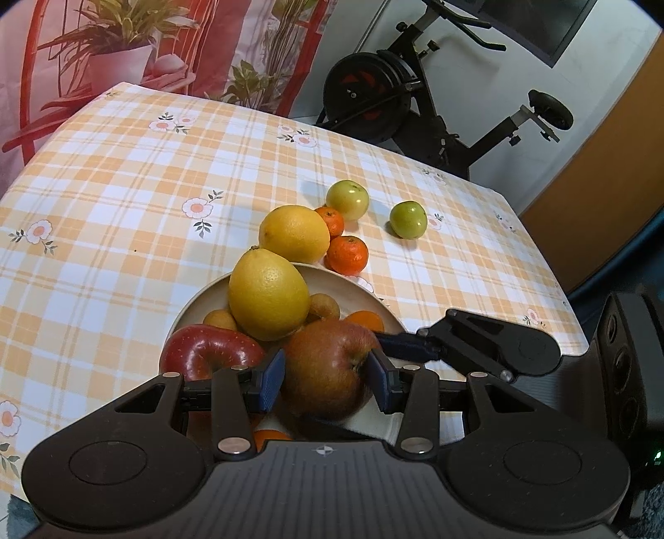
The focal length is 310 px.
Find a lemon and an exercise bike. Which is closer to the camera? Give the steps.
Lemon: pixel (294, 232), depth ≈ 24.3 cm
Exercise bike: pixel (367, 90), depth ≈ 123.0 cm
Comparison: 24.3 < 123.0
Answer: lemon
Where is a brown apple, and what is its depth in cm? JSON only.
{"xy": [323, 384], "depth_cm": 14.4}
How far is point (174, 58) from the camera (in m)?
0.468
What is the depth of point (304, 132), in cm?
45.9
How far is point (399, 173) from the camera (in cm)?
48.9
